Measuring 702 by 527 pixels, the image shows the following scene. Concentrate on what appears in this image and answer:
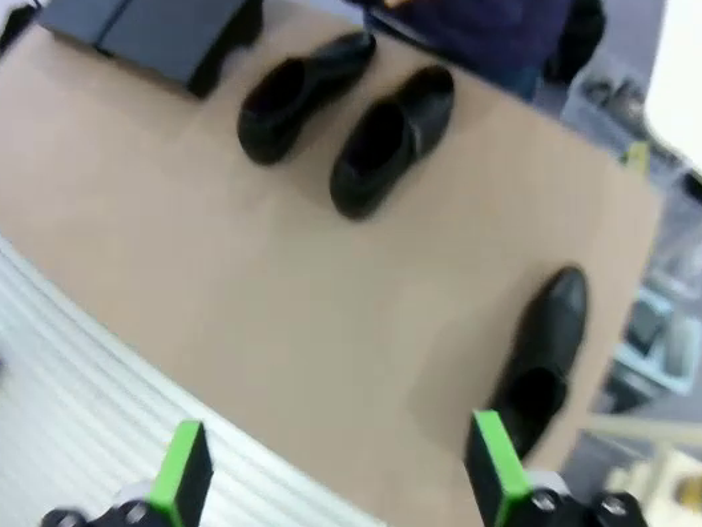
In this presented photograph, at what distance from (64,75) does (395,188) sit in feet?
2.060

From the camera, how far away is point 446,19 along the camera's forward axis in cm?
67.9

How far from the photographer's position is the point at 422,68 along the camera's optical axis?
2.183ft

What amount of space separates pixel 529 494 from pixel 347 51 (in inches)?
26.02

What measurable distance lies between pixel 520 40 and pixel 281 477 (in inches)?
30.22

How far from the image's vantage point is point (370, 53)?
2.203 ft

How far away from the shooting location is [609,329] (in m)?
0.570

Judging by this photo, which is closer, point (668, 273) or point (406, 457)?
point (406, 457)

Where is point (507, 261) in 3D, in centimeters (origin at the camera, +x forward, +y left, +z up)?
(60.0, -20.0, 0.4)

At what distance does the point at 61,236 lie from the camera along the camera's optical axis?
0.622 meters

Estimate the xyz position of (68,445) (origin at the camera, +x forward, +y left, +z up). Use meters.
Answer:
(0.655, 0.460, -0.293)

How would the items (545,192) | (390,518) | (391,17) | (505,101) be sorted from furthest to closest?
(391,17), (505,101), (545,192), (390,518)

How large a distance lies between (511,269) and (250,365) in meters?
0.347

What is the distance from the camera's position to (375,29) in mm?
809

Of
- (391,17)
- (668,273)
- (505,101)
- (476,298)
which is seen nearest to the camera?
(476,298)

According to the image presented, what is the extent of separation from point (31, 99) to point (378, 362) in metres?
0.755

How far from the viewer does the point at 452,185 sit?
63.3 centimetres

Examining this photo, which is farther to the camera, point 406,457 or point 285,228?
point 285,228

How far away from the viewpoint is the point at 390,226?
0.616 m

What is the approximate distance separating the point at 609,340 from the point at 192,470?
1.942 feet

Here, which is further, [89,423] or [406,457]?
[89,423]

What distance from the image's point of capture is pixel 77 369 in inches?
27.38

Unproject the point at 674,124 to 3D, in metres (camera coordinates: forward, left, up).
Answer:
(0.673, -0.553, 0.243)
